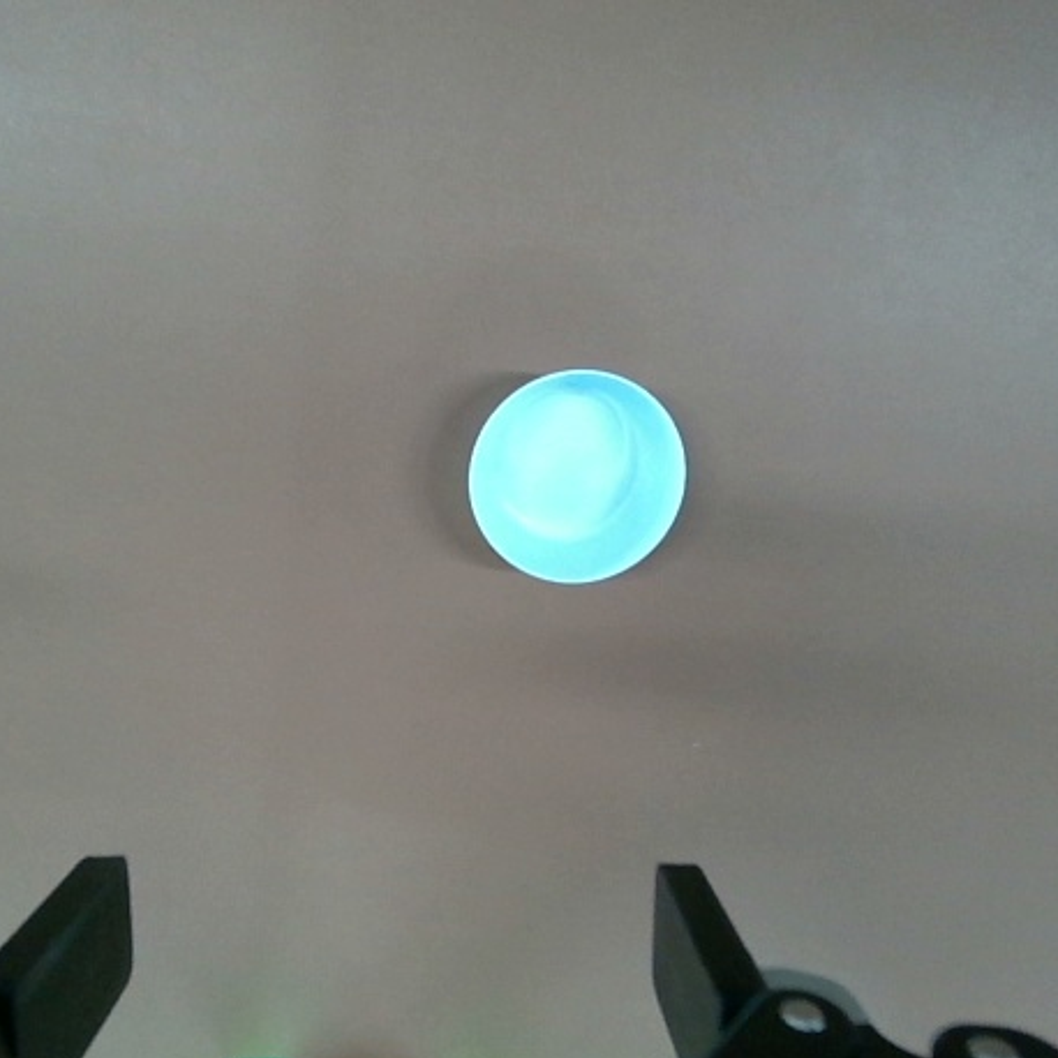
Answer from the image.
1. What gripper opening do I need for the blue bowl? Reply in plain English.
Around 12.0 cm across.
